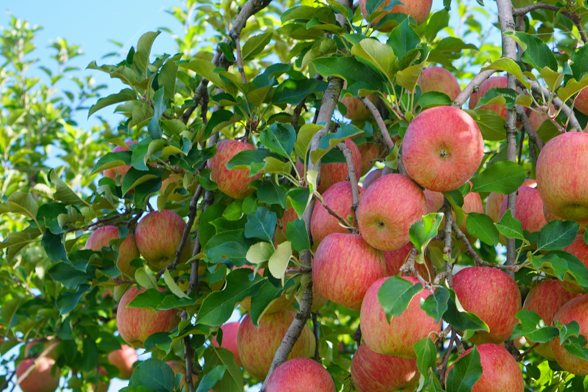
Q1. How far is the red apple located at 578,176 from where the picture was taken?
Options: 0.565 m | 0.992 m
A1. 0.992 m

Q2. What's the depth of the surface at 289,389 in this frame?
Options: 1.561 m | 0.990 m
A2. 0.990 m

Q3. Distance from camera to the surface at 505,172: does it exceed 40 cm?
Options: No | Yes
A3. Yes

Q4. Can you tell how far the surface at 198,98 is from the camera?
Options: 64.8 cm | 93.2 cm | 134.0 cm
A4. 134.0 cm

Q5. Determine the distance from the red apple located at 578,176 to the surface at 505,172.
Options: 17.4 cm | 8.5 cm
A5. 8.5 cm

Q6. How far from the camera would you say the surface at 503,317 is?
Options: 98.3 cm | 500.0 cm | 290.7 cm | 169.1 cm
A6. 98.3 cm

